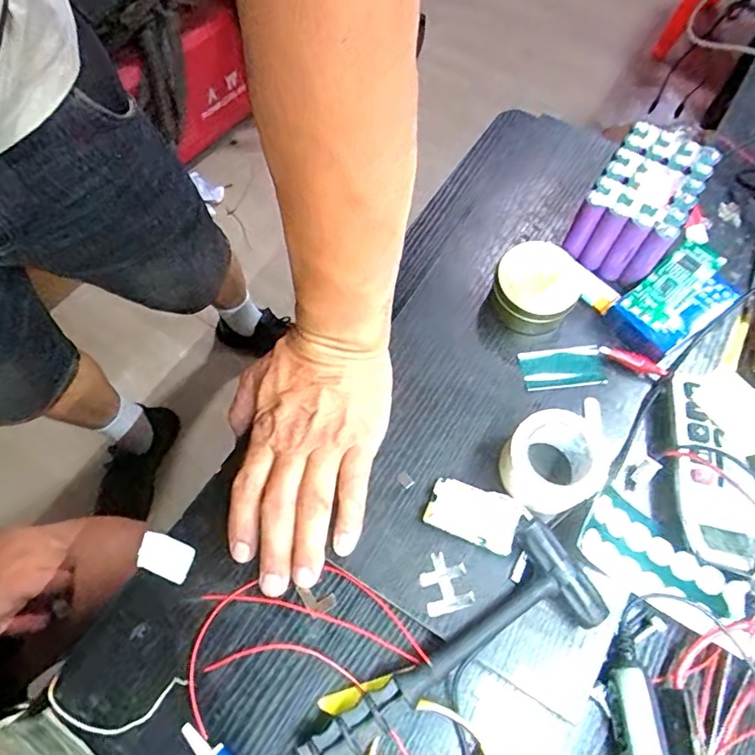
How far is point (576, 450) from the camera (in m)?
0.346
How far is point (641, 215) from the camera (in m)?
0.411
